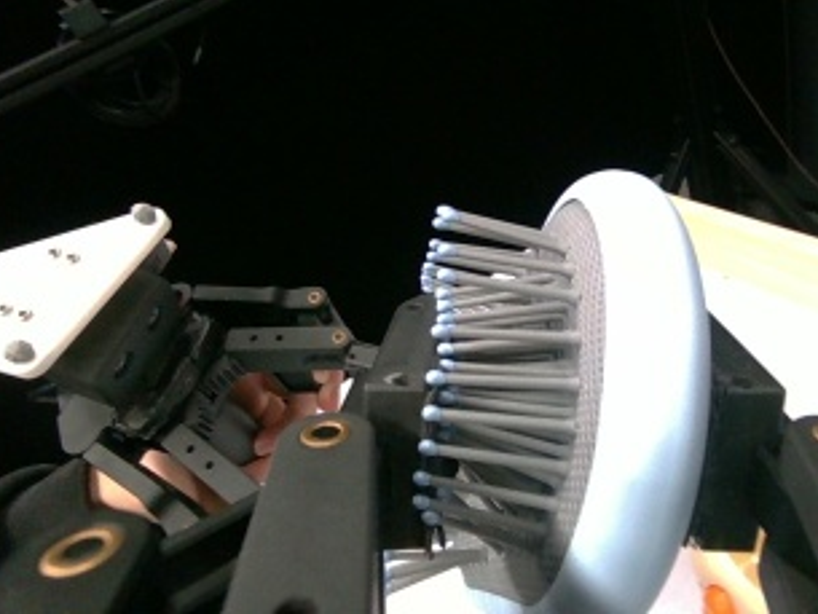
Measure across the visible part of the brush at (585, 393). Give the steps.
Physical size: about 3.6 cm
Edges: (426, 375), (706, 407)
Apparent size = sqrt((706 - 426)^2 + (407 - 375)^2) = 282 px
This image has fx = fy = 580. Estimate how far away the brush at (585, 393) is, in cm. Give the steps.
Distance from the camera = focal length * physical size / apparent size = 580 * 3.6 / 282 = 7.4 cm
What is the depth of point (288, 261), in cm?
110.8
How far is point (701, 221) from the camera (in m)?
0.58
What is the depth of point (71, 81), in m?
0.83
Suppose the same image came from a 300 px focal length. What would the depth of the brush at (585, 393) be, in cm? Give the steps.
Distance from the camera = focal length * physical size / apparent size = 300 * 3.6 / 282 = 3.8 cm
